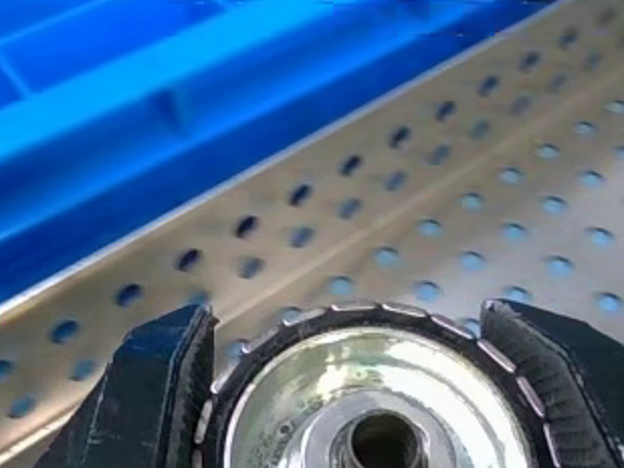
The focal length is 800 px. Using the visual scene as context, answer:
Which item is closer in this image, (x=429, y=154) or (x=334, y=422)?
(x=334, y=422)

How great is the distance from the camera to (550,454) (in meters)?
0.076

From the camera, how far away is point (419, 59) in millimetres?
202

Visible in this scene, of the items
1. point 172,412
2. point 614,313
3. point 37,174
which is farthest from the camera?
point 614,313

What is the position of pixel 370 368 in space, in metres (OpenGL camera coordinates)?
(0.006, -0.014, -0.083)

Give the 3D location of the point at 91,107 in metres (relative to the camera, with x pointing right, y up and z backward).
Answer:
(-0.042, 0.024, -0.150)

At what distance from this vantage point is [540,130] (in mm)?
226

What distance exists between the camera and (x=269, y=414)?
0.259 feet

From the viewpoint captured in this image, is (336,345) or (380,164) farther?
(380,164)

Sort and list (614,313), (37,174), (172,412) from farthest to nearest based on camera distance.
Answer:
(614,313), (37,174), (172,412)

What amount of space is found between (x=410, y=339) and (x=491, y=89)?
13.5 cm

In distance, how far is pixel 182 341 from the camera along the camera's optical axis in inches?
3.22

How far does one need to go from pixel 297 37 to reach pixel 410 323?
0.103 meters

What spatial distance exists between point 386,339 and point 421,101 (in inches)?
4.52

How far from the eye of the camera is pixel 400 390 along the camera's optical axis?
8.1 cm

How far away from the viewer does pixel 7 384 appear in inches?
6.01

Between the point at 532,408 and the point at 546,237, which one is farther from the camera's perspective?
the point at 546,237

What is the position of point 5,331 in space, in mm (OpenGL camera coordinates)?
(-58, -18, -146)

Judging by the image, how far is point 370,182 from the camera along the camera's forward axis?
0.194 meters

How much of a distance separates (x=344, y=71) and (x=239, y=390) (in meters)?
0.119

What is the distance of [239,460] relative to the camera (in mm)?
76

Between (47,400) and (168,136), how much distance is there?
61 millimetres

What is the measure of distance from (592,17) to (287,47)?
0.301ft
